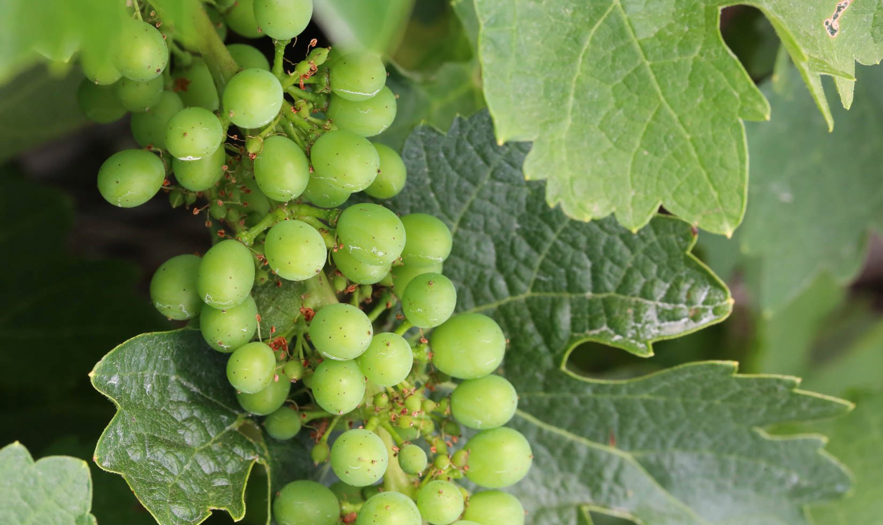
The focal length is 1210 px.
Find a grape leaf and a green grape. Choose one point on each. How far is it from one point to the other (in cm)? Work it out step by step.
Grape leaf: at (554, 249), depth ≈ 22.2 cm
Green grape: at (468, 345), depth ≈ 19.4 cm
Gap in the image plane ≈ 2.3 cm
Depth gap = 22.2 - 19.4 = 2.8 cm
Total distance = √(gap in the image plane² + depth gap²) = √(2.3² + 2.8²) = 3.6 cm
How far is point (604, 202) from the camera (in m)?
0.19
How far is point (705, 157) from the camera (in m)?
0.19
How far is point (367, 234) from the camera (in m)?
0.18
